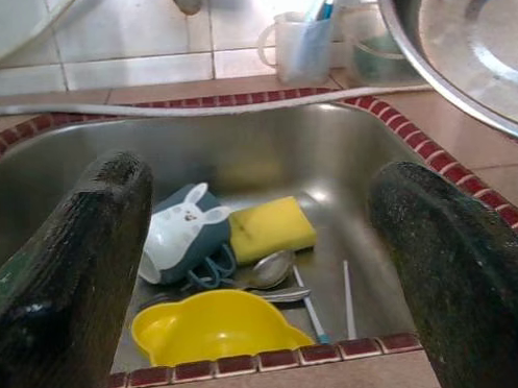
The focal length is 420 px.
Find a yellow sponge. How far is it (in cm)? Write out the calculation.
Pixel: (273, 225)
Edges: (229, 241), (308, 219)
Size in pixels = √((308 − 229)² + (241 − 219)²) = 82 px
Physical size ≈ 9.7 cm
Distance = focal length × physical size / size in pixels = 420 × 9.7 / 82 = 49.7 cm
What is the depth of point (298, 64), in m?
0.498
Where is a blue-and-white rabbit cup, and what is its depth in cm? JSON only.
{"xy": [178, 234], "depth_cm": 42.9}
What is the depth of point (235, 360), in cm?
19.7
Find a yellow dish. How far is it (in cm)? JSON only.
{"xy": [211, 326], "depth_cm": 35.6}
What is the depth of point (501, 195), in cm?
30.0
